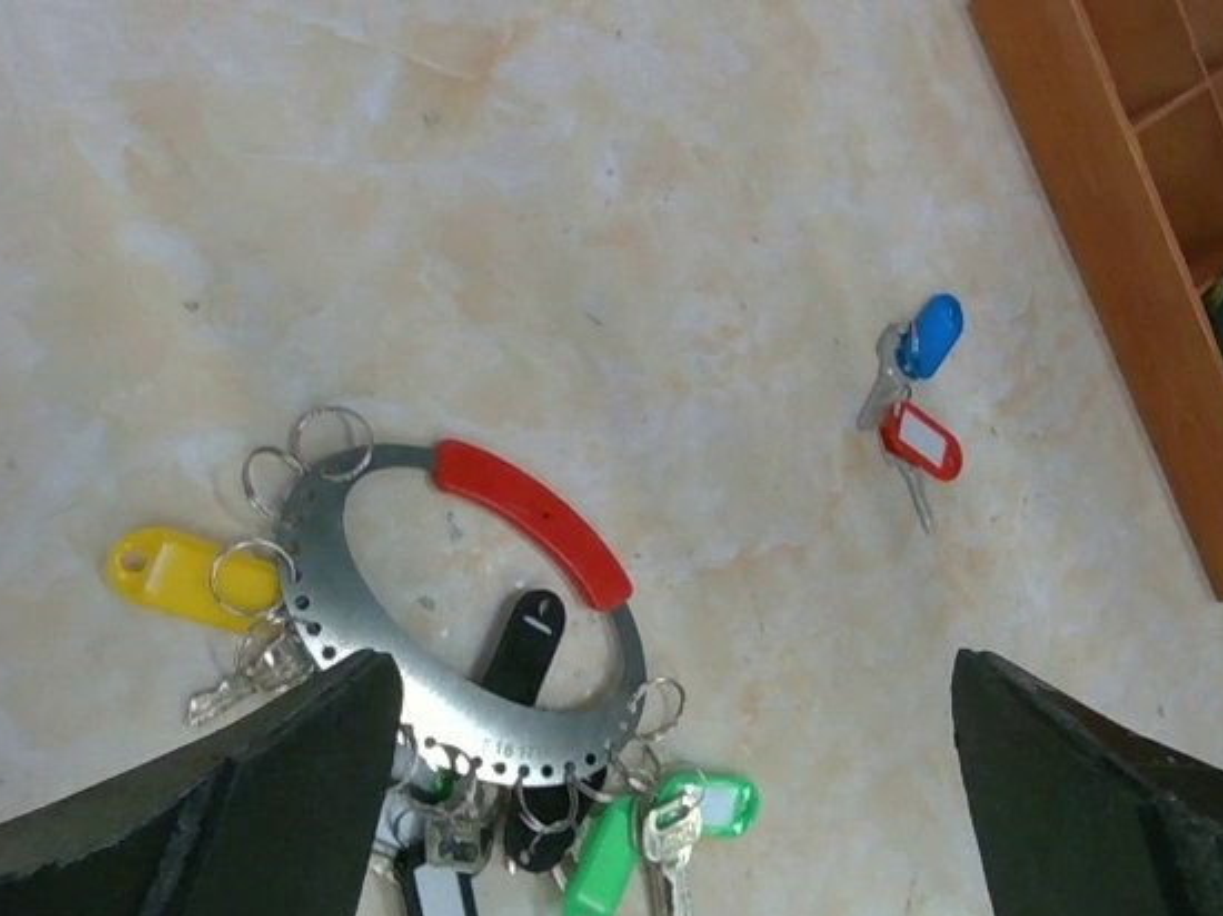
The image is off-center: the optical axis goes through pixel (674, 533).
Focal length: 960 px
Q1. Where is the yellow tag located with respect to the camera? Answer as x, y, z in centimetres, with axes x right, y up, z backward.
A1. [-14.0, -0.9, -25.8]

